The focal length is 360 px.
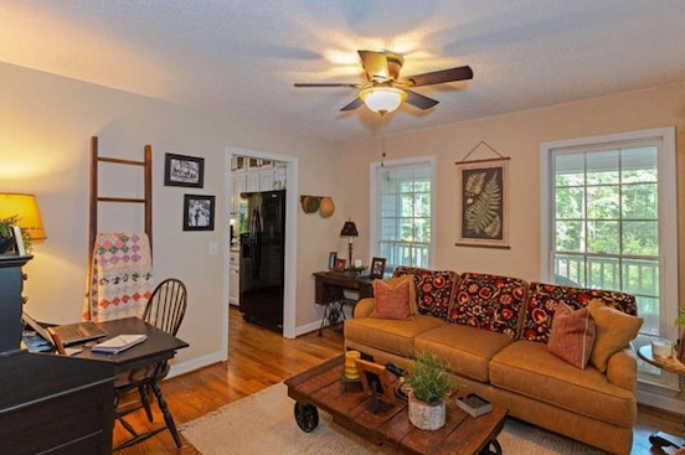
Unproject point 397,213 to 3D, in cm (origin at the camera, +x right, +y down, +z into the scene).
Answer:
(72, -18, 461)

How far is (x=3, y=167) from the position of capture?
263cm

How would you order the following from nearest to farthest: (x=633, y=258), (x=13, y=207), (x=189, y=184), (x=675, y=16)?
(x=675, y=16) < (x=13, y=207) < (x=633, y=258) < (x=189, y=184)

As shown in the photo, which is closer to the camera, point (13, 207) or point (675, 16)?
point (675, 16)

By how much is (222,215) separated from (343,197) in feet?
5.90

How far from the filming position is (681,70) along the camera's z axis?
2.38 metres

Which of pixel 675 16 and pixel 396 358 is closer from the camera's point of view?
pixel 675 16

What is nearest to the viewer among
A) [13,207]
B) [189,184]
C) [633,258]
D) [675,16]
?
[675,16]

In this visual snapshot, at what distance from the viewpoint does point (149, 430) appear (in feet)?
8.60

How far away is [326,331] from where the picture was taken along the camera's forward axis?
4.77 m

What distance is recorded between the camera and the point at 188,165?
11.6 ft

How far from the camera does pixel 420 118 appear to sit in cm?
382

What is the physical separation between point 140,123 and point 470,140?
127 inches

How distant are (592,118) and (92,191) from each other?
4.23 m

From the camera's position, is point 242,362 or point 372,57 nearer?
point 372,57

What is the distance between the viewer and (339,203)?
5.06 metres

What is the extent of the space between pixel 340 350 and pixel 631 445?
2692 mm

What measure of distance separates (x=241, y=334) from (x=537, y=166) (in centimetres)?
393

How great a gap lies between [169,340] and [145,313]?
0.78 m

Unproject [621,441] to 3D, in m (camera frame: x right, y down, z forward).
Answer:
(1.60, 1.23, 2.03)

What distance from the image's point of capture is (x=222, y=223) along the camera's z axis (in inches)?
151

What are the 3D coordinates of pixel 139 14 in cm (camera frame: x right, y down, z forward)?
(-106, -113, 193)

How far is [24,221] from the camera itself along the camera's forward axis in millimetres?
2450
